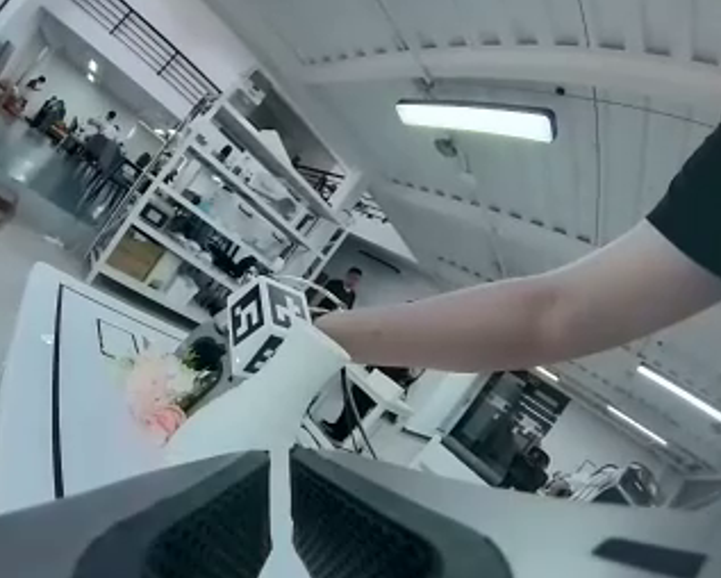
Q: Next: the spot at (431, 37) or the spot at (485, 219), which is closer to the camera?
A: the spot at (431, 37)
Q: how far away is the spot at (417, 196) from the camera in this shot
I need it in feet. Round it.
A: approximately 14 ft
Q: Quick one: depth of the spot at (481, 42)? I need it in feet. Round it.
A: approximately 6 ft
